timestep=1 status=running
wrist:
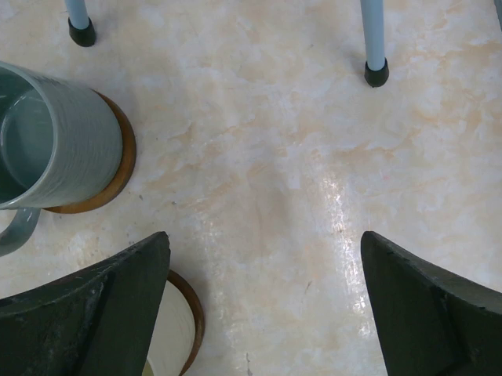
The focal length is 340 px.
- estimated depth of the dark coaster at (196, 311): 295 millimetres
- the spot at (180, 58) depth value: 300 millimetres
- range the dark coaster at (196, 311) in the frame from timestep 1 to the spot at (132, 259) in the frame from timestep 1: 204 millimetres
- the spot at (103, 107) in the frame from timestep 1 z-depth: 276 millimetres
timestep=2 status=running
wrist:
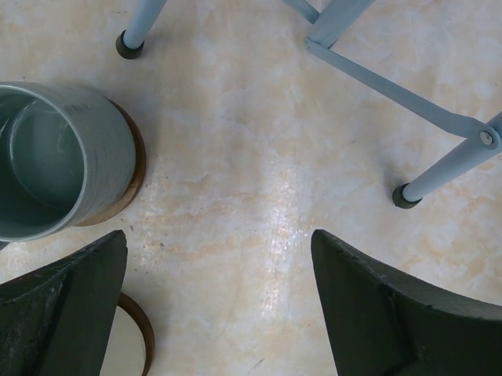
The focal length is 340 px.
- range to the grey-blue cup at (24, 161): 251 millimetres
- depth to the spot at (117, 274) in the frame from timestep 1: 99 millimetres
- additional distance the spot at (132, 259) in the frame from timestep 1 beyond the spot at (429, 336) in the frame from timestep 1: 27 millimetres
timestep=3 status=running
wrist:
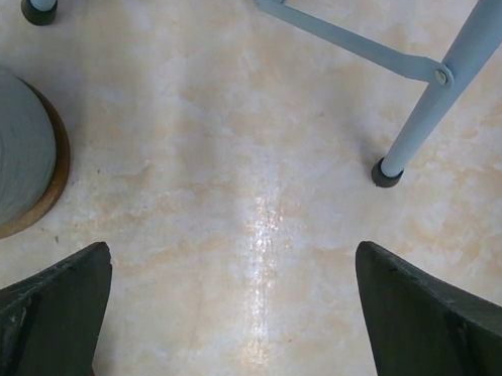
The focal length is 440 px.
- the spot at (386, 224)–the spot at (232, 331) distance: 136 millimetres
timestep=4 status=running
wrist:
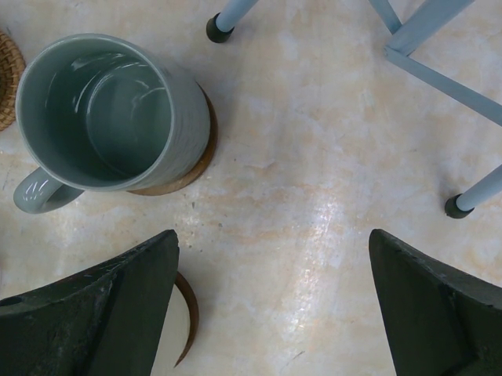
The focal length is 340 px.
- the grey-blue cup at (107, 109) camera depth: 280 millimetres
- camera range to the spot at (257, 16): 286 millimetres
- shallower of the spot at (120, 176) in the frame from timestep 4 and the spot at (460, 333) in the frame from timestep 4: The spot at (460, 333) in the frame from timestep 4
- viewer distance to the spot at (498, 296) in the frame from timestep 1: 75 millimetres
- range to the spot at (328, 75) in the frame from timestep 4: 286 millimetres
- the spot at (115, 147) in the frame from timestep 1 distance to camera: 277 millimetres
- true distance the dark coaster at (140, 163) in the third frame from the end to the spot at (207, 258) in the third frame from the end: 98 millimetres
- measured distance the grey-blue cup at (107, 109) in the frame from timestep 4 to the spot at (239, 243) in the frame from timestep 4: 153 millimetres
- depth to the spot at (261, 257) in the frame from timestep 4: 300 millimetres
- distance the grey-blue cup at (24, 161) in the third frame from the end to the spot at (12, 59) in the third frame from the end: 85 millimetres
